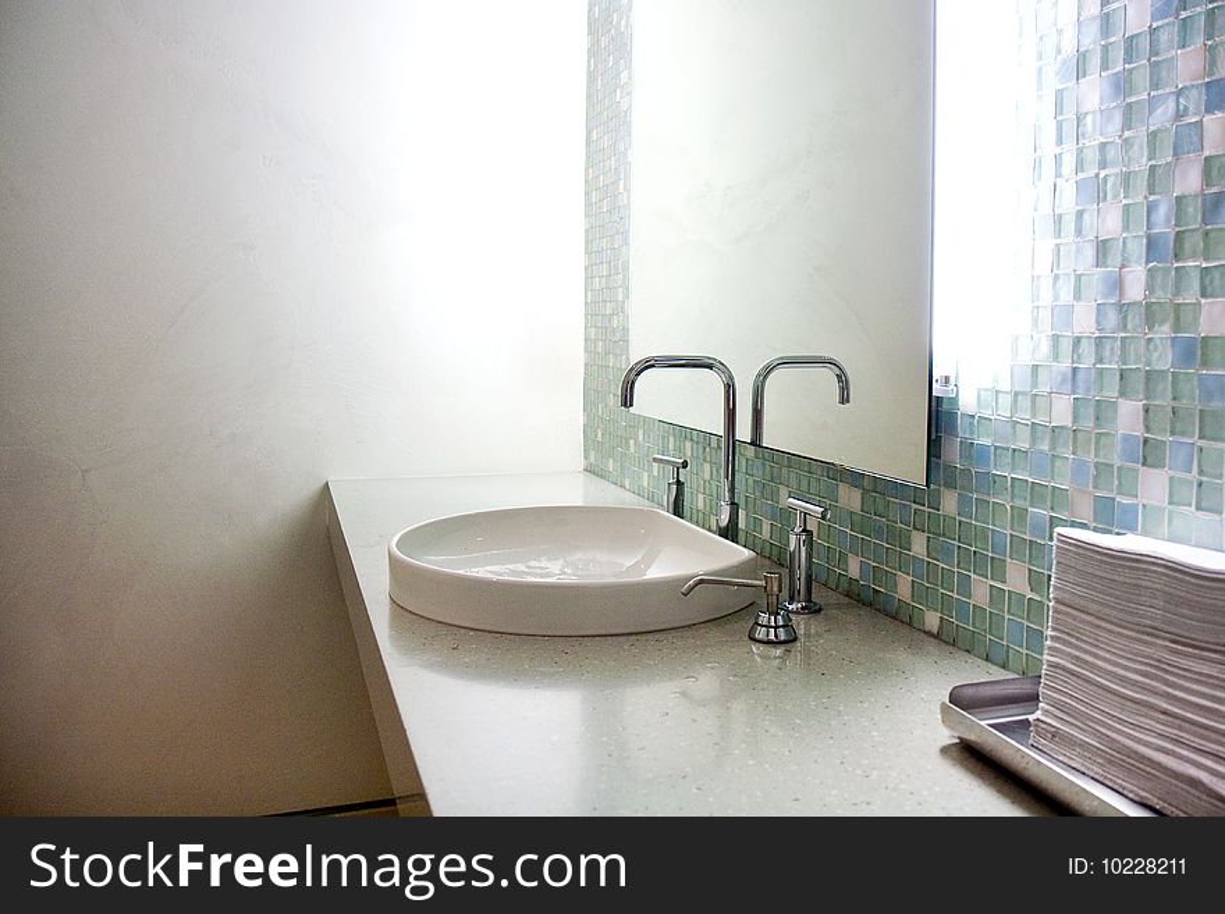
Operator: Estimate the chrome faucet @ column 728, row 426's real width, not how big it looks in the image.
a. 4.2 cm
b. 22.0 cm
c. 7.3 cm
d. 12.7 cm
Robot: d.
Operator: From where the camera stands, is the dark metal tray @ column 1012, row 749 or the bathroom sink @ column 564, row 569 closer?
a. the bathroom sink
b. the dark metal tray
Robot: b.
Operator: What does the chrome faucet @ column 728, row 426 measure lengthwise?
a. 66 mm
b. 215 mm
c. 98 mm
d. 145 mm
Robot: b.
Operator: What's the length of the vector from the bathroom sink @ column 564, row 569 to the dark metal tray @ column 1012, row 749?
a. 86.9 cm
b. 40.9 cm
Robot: a.
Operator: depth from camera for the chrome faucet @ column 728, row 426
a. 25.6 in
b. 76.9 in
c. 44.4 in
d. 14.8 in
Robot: b.
